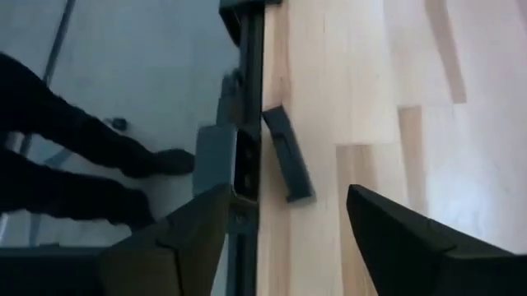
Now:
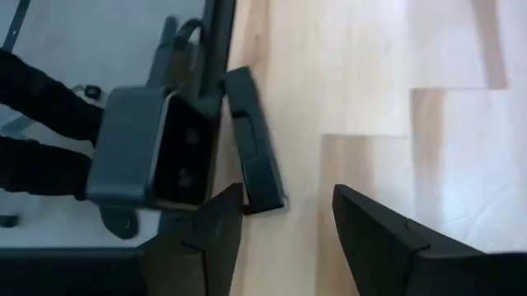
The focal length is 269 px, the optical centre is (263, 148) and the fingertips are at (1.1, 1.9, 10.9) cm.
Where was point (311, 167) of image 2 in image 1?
[329, 168]
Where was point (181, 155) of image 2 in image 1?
[244, 167]
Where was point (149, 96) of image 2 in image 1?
[223, 132]
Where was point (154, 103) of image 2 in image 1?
[227, 136]
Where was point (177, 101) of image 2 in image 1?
[240, 133]
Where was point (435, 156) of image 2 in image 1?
[419, 158]
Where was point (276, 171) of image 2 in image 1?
[305, 173]
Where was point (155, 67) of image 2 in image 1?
[220, 111]
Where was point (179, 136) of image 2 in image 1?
[242, 154]
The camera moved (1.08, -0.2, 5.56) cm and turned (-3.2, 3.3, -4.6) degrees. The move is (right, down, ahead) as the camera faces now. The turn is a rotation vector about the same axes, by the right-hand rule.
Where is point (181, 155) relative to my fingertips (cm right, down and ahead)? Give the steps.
Same point in image 1: (244, 167)
Lens distortion: small
Without the rotation = (244, 167) rotated by (3.2, -3.3, 4.6) degrees = (228, 150)
Disparity in x = 228 - 181 = 47 px
Pixels from centre = 228 - 263 = -35 px
Depth = (focal length * move right - pixels from centre * move ahead) / disparity = (269 * 1.08 - (-35) * 5.56) / 47 = (290.52 - (-194.6)) / 47 = 485.12 / 47 = 10.3 cm
Right of the camera = (x - centre x) * depth / focal length = (181 - 263) * 10.3 / 269 = -3.1 cm
Down from the camera = (y - centre y) * depth / focal length = (155 - 148) * 10.3 / 269 = 0.3 cm
Offset = (right, down, depth) - fingertips = (-3.1, 0.3, 10.3) - (1.1, 1.9, 10.9) = (-4.2, -1.6, -0.6) cm
If I closed now, would that point be between the fingertips? maybe
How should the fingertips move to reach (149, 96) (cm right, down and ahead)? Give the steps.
Same point in image 1: (223, 132)
Lens distortion: small
Without the rotation = (223, 132) rotated by (3.2, -3.3, 4.6) degrees = (209, 113)
Disparity in x = 209 - 149 = 60 px
Pixels from centre = 209 - 263 = -54 px
Depth = (focal length * move right - pixels from centre * move ahead) / disparity = (269 * 1.08 - (-54) * 5.56) / 60 = (290.52 - (-300.24)) / 60 = 590.76 / 60 = 9.8 cm
Right of the camera = (x - centre x) * depth / focal length = (149 - 263) * 9.8 / 269 = -4.2 cm
Down from the camera = (y - centre y) * depth / focal length = (96 - 148) * 9.8 / 269 = -1.9 cm
Offset = (right, down, depth) - fingertips = (-4.2, -1.9, 9.8) - (1.1, 1.9, 10.9) = (-5.3, -3.8, -1.1) cm
If I closed now, would that point be between the fingertips? no
